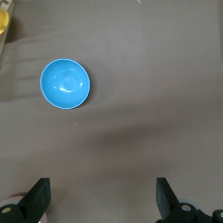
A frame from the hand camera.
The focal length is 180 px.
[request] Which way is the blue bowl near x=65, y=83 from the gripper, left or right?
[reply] Left
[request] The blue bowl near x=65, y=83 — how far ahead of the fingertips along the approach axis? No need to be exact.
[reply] About 37 centimeters
